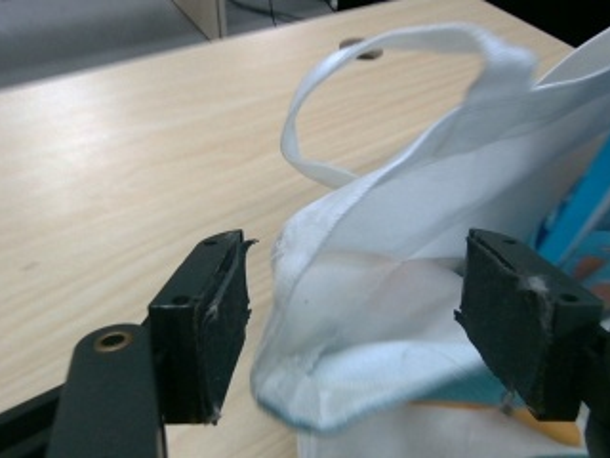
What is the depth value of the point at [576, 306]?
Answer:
6.5 centimeters
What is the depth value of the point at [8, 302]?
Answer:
25.7 centimeters
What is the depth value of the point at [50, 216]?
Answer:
30.1 centimeters
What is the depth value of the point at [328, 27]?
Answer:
52.1 centimeters
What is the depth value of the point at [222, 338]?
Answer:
8.1 centimeters
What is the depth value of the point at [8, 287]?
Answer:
26.3 centimeters
